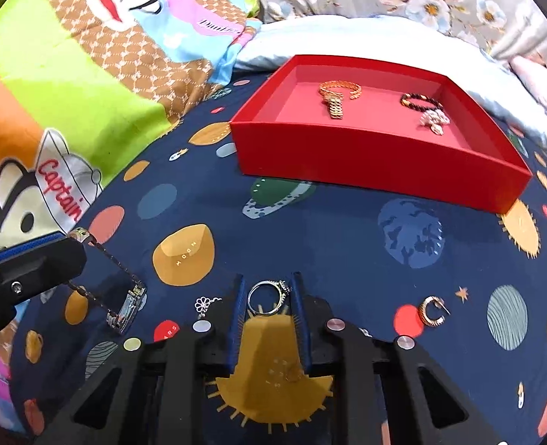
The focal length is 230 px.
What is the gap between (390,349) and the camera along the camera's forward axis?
67mm

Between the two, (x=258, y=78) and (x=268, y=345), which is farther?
(x=258, y=78)

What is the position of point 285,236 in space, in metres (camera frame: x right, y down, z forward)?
(0.007, 0.009, 0.147)

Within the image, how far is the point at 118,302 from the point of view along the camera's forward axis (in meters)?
0.13

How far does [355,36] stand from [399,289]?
662 millimetres

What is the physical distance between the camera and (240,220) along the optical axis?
0.16 meters

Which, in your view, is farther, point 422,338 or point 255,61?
point 255,61

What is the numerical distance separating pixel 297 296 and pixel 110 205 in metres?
0.21

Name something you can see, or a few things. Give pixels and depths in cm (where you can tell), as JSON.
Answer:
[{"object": "gold link watch", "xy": [337, 97], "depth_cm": 25.2}, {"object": "gold hoop earring", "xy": [431, 311]}, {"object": "dark beaded bracelet", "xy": [419, 102]}, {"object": "navy planet-print bedspread", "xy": [343, 235], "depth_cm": 14.2}, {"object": "shallow red rectangular tray", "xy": [373, 157], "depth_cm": 13.9}, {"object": "silver stone-set ring", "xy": [267, 298]}]

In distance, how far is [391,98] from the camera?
10.21 inches

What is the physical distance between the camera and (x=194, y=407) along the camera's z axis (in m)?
0.04

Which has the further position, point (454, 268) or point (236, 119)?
point (236, 119)

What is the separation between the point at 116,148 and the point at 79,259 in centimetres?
21.8

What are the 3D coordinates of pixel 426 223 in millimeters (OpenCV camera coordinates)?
(107, 0, 136)

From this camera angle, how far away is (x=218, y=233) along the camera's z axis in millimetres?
155

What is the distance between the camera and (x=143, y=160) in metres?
0.24

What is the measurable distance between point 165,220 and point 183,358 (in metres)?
0.13

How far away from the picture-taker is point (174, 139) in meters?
0.25
